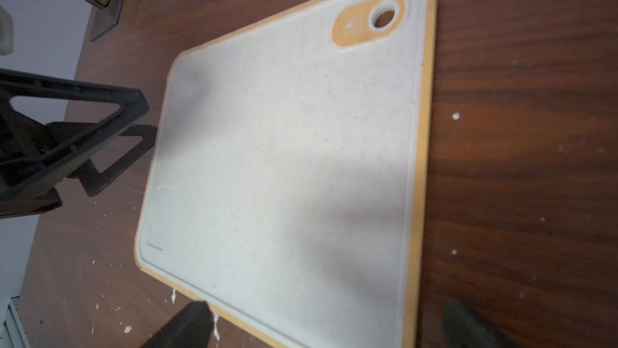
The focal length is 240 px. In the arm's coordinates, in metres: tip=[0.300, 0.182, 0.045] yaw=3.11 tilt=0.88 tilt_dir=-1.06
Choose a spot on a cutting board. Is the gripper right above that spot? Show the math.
Cutting board: at (281, 224)
Going straight down, the gripper lands at: (347, 292)
Gap right in the image ≈ -0.042 m
Gap up in the image ≈ 0.031 m
Image right, in the arm's axes = (cos(yaw), sin(yaw)) = (cos(3.11), sin(3.11)) = (-1.000, 0.032)
Image up, in the arm's axes = (-sin(yaw), cos(yaw)) = (-0.032, -1.000)
Move = gap right · image right + gap up · image up = -0.042 · (-1.000, 0.032) + 0.031 · (-0.032, -1.000) = (0.041, -0.032) m
New position = tip + move = (0.300, 0.182) + (0.041, -0.032) = (0.341, 0.150) m
Distance to move = √(0.041² + (-0.032)²) = 0.052 m
Lined up (within 0.02 m)? 0.052 ≥ 0.02, so no
